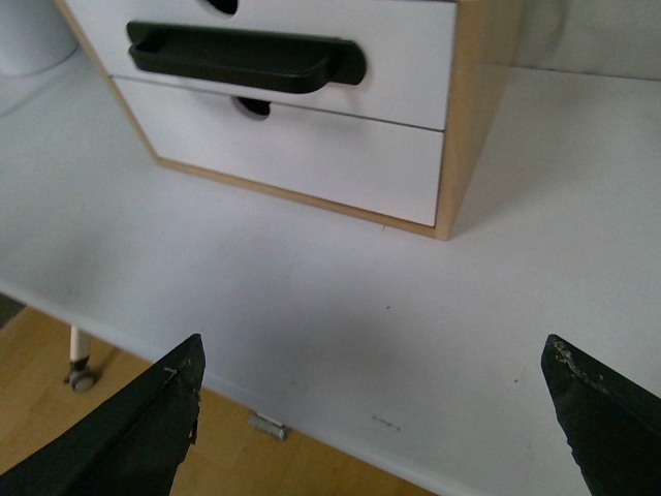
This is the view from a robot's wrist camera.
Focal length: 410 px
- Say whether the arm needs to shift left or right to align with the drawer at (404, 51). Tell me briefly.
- Right!
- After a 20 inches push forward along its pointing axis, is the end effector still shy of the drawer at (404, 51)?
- No.
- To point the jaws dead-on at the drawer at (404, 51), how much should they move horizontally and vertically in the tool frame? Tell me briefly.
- Move 1.3 inches right and 2.1 inches up.
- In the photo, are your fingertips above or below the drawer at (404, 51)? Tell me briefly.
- The fingertips appear below the drawer at (404, 51) in the photo.
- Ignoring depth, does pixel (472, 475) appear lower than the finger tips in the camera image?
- Yes.
